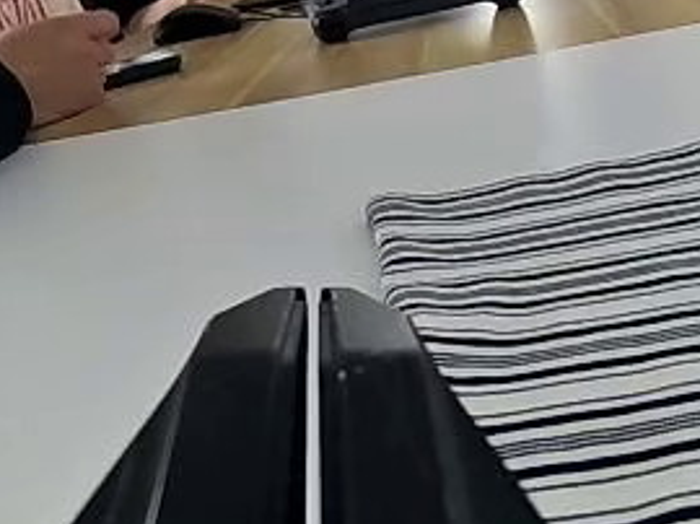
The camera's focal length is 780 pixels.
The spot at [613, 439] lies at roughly 7 inches from the camera.
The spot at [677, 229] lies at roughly 10 inches from the camera.
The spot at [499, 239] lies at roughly 11 inches from the camera.
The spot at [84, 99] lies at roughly 26 inches from the camera.
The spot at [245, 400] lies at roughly 3 inches from the camera.
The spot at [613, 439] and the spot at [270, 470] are 5 inches apart.
